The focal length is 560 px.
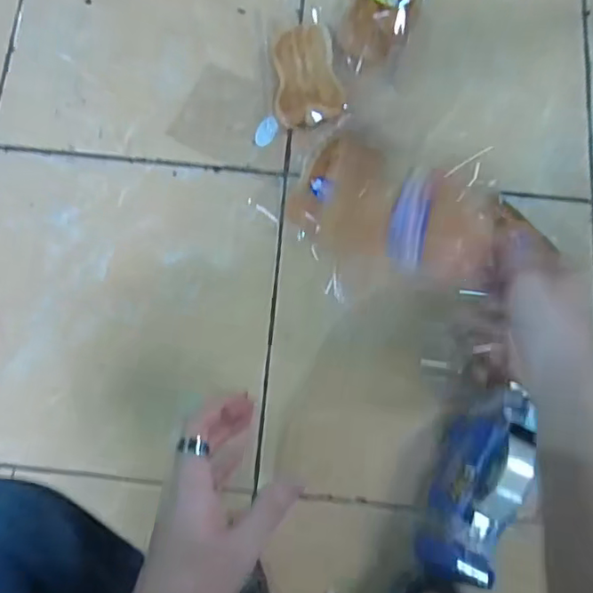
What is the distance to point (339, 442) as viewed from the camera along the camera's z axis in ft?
2.221

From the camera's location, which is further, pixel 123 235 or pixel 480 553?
pixel 123 235

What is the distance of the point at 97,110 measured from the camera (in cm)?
75.9

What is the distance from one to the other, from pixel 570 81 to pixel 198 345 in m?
0.645

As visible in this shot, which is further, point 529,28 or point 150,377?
point 529,28

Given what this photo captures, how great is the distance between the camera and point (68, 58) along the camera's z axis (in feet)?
2.525

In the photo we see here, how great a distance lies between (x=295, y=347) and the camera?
0.702 metres

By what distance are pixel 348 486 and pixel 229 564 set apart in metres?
0.364

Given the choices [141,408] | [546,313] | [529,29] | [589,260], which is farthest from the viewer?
[529,29]

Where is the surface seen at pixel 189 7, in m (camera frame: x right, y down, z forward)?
(-0.160, -0.426, 0.821)

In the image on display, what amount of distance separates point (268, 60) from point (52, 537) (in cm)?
65.2

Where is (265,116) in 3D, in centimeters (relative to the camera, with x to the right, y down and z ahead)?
(-4.5, -24.5, 76.6)

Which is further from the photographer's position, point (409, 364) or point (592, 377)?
point (409, 364)

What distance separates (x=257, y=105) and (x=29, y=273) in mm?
376

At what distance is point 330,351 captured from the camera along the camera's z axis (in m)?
0.707

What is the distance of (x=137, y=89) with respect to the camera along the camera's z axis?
2.533 ft

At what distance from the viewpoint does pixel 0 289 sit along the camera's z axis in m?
0.682

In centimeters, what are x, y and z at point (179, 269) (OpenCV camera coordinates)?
(-14.9, -3.3, 69.7)

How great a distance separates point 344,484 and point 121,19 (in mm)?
712

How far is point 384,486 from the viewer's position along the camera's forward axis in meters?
0.664

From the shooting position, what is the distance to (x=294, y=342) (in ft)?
2.307

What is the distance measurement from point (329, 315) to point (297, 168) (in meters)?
0.202

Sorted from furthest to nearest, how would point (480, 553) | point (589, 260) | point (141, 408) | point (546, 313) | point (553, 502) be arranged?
point (589, 260), point (141, 408), point (480, 553), point (546, 313), point (553, 502)
